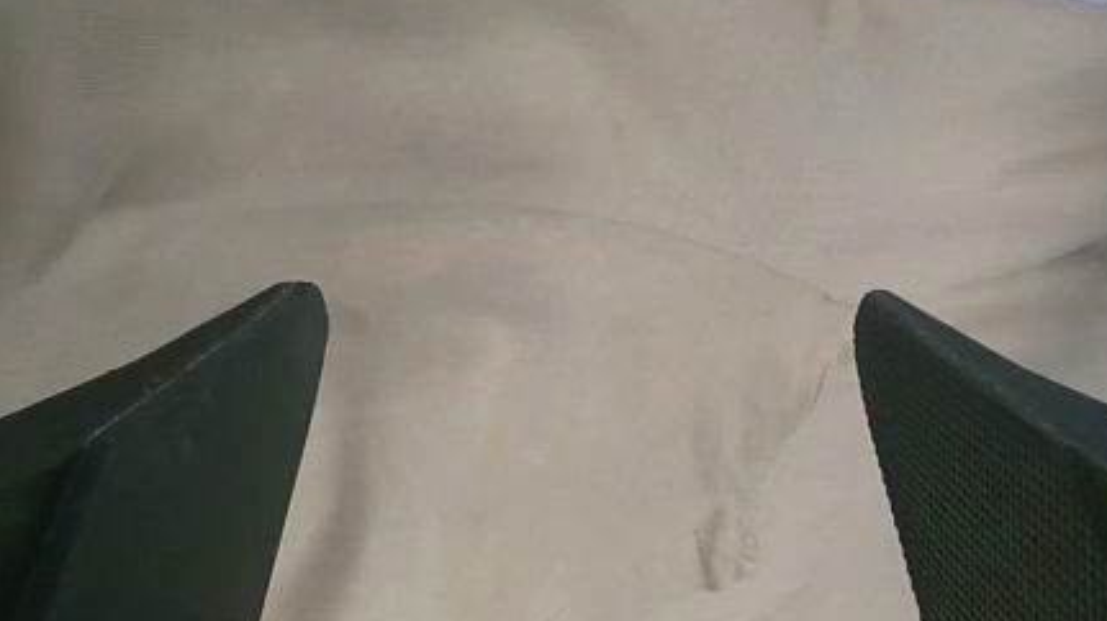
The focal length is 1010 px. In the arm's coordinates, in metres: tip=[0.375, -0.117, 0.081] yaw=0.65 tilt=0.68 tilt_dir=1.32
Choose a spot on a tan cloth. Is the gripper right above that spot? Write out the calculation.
Tan cloth: pixel (157, 47)
Spot straight below the gripper: (410, 150)
Offset right in the picture ~ -0.042 m
Offset up in the picture ~ 0.028 m
Picture right, in the arm's axes = (cos(yaw), sin(yaw)) = (cos(0.65), sin(0.65)) = (0.796, 0.605)
Picture up, in the arm's axes = (-sin(yaw), cos(yaw)) = (-0.605, 0.796)
Move = offset right * picture right + offset up * picture up = -0.042 * (0.796, 0.605) + 0.028 * (-0.605, 0.796) = (-0.050, -0.003) m
Target = tip + move = (0.375, -0.117) + (-0.050, -0.003) = (0.325, -0.120) m
Length of the move = sqrt((-0.050)**2 + (-0.003)**2) = 0.050 m
Lined up (within 0.02 m)? 0.050 >= 0.02, so no
